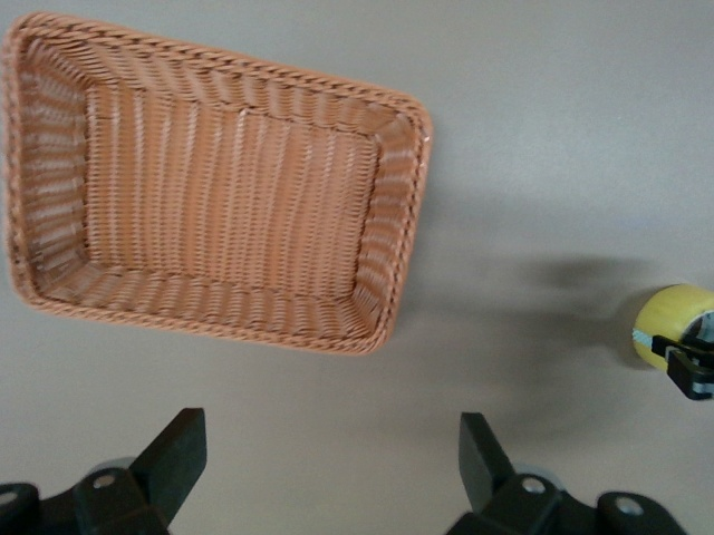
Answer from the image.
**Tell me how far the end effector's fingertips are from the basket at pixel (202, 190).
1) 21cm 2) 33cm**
2

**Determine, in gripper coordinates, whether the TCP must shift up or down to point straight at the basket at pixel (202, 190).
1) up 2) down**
1

